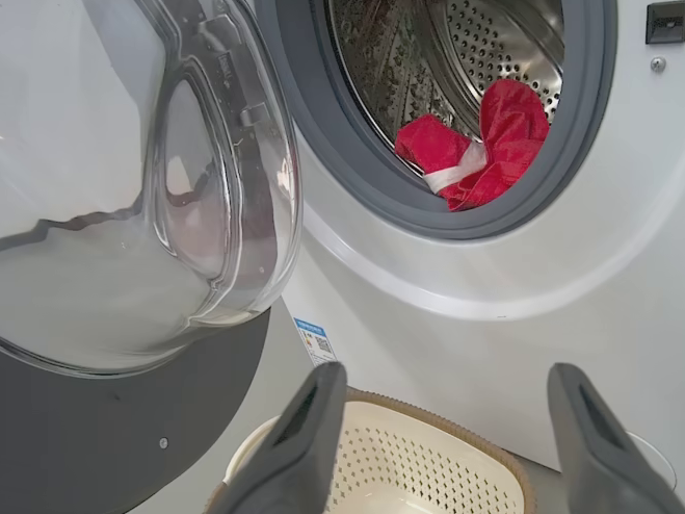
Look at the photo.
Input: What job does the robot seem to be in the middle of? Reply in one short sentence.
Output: It seems to be moving laundry between a washing machine and a basket.
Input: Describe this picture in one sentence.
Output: A gripper is held in front of an open white front-loading washing machine with a red and white cloth item in its drum and a cream basket with a brown rim below.
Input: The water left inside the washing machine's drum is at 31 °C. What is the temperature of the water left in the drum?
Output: 31 °C
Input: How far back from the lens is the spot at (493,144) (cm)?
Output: 50 cm, roughly.
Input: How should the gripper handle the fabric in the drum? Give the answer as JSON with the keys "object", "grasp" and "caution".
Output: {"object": "red and white cloth item", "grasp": "pinch a raised fold of the fabric and lift it out slowly", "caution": "avoid catching the fabric or the fingers on the rubber door seal"}
